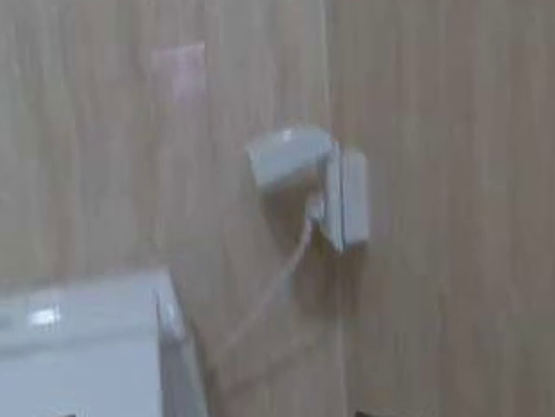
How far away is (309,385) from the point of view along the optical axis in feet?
2.924

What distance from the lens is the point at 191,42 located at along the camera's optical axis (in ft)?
2.748

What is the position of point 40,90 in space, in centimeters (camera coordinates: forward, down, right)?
(79.5, -12.6, -33.6)

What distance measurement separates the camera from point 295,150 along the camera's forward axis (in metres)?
0.758

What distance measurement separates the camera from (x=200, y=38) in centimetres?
84.0

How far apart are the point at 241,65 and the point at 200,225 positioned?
0.606 ft

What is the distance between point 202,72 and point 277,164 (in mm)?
178

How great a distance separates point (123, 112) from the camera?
82.3 cm

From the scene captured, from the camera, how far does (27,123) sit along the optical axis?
0.793 meters

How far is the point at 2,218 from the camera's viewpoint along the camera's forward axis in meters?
0.790

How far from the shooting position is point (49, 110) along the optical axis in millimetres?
799

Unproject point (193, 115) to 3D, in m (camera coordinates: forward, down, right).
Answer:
(0.844, -0.100, -0.123)

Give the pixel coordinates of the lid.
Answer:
[47,390]

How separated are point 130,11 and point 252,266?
12.99 inches

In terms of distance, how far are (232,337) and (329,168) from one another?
24.6 centimetres
